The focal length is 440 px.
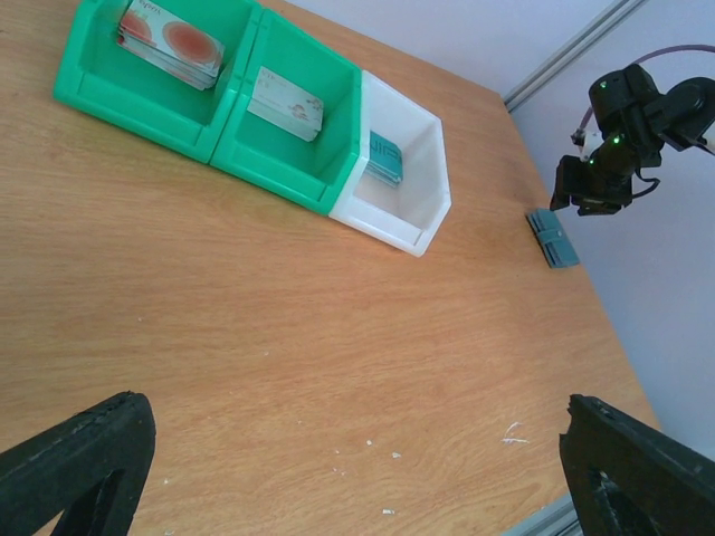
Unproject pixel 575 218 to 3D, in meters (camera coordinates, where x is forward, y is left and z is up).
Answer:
(0.833, -0.425, 0.089)

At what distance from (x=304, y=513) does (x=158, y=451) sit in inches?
4.52

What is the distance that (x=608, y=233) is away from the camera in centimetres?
78.6

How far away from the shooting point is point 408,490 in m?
0.376

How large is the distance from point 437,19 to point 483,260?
0.423 metres

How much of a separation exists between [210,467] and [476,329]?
34.0cm

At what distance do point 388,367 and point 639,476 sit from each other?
36.0cm

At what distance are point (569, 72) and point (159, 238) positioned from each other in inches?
33.35

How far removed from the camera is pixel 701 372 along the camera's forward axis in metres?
0.681

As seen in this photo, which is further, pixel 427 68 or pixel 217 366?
pixel 427 68

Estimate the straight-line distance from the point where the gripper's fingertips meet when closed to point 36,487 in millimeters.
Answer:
57

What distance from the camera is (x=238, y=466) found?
306 mm

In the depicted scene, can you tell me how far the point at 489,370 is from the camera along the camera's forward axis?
0.506 metres

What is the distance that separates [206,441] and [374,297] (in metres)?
0.215

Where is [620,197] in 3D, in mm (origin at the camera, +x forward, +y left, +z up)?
(610, -375, 95)

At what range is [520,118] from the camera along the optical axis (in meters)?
0.934

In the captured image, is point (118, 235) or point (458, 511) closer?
point (118, 235)

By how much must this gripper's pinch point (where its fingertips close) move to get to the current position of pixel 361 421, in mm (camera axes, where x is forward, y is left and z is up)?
(284, -6, -102)

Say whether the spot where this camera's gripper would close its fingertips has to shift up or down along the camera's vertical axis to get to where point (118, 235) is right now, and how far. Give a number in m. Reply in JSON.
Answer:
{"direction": "up", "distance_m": 0.056}

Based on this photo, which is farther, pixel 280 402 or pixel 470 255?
pixel 470 255

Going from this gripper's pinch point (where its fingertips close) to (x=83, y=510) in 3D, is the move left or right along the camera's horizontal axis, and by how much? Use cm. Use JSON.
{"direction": "left", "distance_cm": 5.1}

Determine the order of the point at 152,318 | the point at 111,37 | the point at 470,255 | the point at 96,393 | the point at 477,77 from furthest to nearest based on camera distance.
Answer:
the point at 477,77 → the point at 470,255 → the point at 111,37 → the point at 152,318 → the point at 96,393

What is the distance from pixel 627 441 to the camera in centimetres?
7.1

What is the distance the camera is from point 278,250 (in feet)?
1.340

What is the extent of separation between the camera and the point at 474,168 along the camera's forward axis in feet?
2.314

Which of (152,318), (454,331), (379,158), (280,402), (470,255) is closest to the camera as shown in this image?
(152,318)

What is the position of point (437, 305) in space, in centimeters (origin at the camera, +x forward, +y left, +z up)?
(50.3, -9.6, -4.7)
